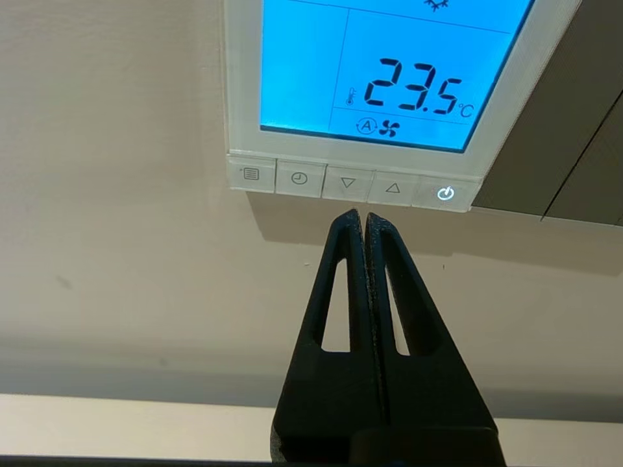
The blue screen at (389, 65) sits 11.6 centimetres from the camera.
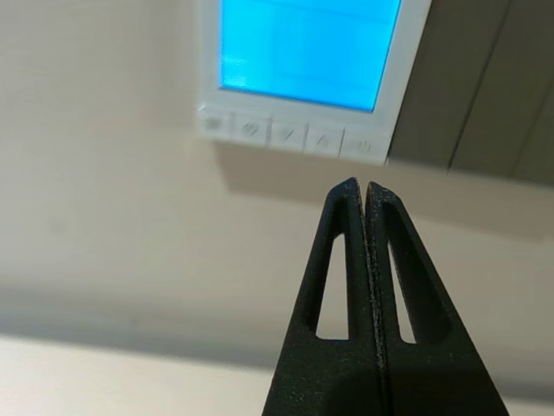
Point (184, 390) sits 31.3 centimetres from the camera.
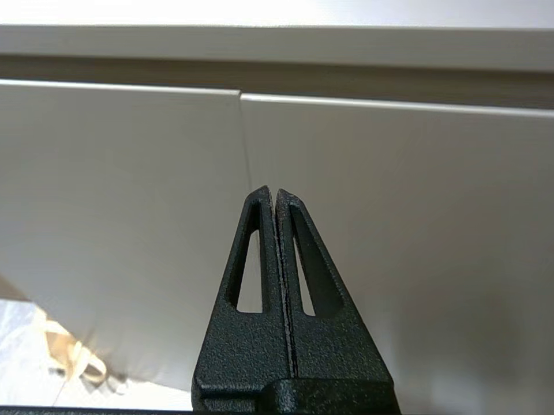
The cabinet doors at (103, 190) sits 40.3 centimetres from the camera.
